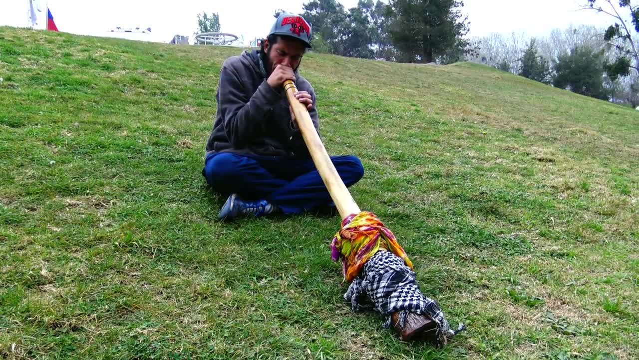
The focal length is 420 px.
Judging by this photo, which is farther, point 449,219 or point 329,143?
point 329,143

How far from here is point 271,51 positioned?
270 cm

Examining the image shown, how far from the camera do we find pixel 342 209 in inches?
87.6

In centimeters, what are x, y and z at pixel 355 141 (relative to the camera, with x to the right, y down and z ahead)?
(47, -51, 546)

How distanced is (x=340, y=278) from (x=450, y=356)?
0.69 meters

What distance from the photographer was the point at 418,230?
2844 mm

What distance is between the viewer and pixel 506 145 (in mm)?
6105

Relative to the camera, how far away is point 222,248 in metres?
2.29

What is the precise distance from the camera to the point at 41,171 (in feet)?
9.99

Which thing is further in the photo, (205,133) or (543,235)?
(205,133)

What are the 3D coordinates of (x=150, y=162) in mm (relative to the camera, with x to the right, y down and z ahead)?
(-1481, -155, 3639)

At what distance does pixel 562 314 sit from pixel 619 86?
51.8 m

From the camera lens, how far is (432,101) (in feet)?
33.6

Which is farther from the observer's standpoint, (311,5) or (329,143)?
(311,5)

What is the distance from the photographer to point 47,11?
57.1 feet

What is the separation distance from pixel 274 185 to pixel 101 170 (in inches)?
58.4

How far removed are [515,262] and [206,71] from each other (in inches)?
325

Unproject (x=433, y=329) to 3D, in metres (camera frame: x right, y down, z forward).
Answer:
(0.45, 0.58, 1.63)

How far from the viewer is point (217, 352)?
153 cm

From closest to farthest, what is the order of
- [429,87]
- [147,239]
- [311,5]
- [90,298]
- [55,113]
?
[90,298], [147,239], [55,113], [429,87], [311,5]

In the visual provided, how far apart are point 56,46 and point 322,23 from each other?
38733mm

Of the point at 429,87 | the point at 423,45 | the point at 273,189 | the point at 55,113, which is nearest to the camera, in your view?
the point at 273,189

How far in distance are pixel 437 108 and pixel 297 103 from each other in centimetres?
711
